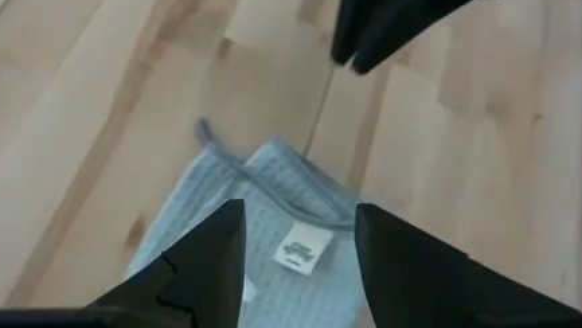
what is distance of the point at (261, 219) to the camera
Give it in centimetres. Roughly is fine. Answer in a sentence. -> From the lens, the point at (261, 219) is about 25 centimetres away.
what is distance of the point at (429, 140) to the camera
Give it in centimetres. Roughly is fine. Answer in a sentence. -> From the lens, the point at (429, 140) is about 34 centimetres away.
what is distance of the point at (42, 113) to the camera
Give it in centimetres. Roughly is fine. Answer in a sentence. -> From the lens, the point at (42, 113) is about 26 centimetres away.
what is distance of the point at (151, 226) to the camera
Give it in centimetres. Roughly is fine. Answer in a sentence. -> From the lens, the point at (151, 226) is about 25 centimetres away.
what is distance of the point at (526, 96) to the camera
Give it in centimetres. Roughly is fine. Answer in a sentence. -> From the lens, the point at (526, 96) is about 39 centimetres away.
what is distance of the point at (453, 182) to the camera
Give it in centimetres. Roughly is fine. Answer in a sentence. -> From the lens, the point at (453, 182) is about 34 centimetres away.
